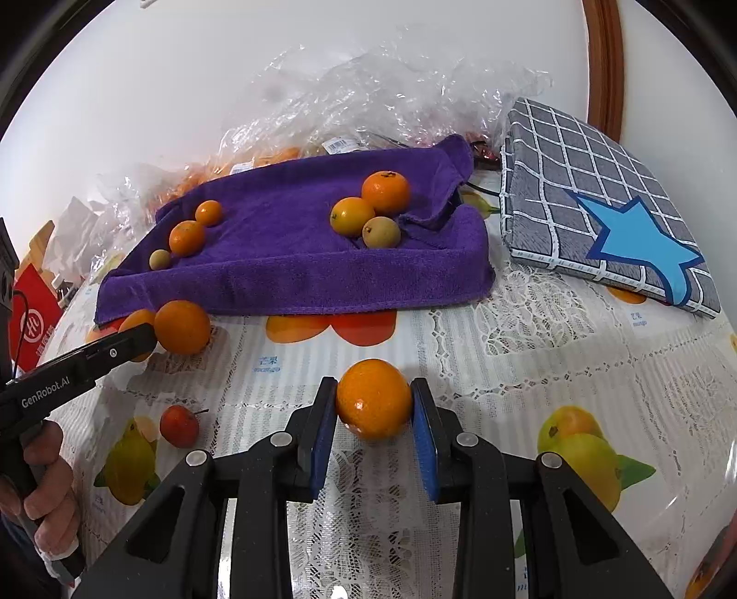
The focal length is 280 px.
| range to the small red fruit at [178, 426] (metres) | 0.11 |
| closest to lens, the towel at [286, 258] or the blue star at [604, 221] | towel |
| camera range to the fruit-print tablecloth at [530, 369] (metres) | 0.13 |
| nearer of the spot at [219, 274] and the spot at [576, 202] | spot at [219, 274] |
